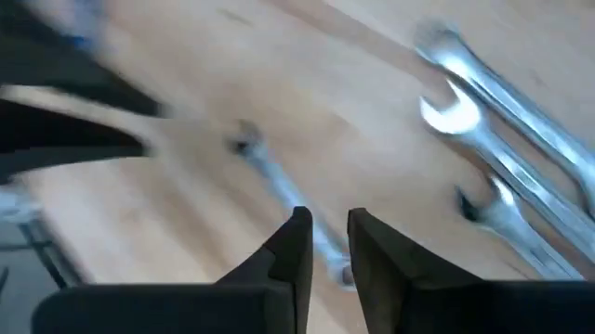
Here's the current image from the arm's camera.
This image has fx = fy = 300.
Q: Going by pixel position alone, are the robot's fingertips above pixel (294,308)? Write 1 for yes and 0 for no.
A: 1.
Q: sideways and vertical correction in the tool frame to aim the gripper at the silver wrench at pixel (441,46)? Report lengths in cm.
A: Right by 5.0 cm, then up by 6.0 cm.
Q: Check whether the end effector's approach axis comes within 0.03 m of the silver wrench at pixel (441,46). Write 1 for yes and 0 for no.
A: 0
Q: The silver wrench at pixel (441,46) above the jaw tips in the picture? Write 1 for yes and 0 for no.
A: 1.
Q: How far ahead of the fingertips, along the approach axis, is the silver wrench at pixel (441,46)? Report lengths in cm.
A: 4.5 cm.
